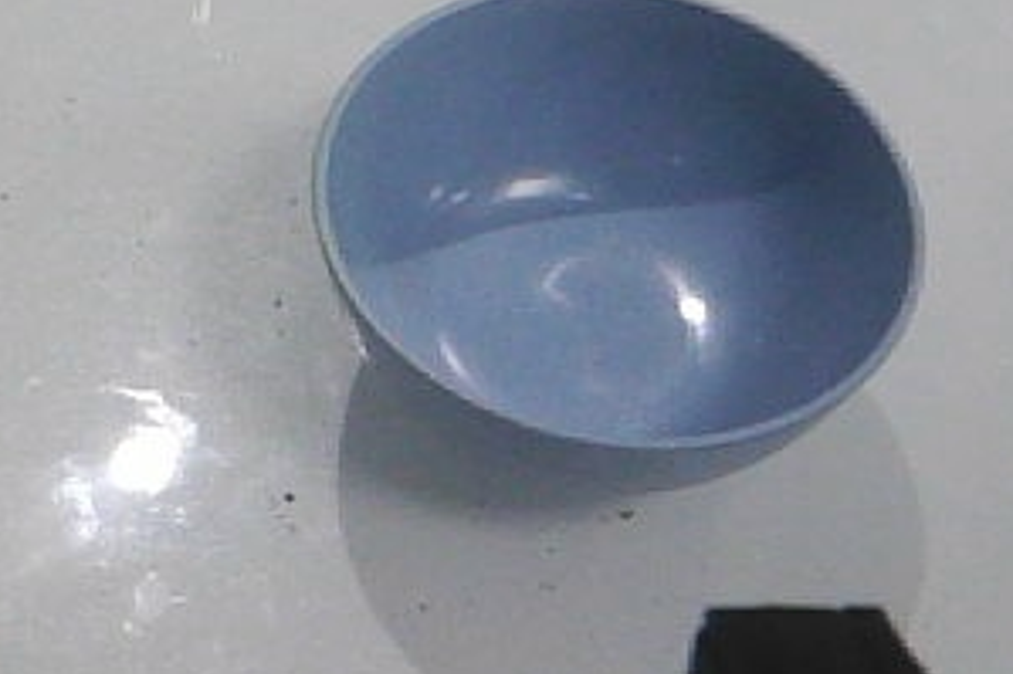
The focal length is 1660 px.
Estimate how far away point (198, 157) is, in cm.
44.4
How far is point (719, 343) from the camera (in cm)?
41.0
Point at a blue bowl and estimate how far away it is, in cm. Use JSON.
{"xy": [608, 211], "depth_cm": 43.2}
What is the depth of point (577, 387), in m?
0.402
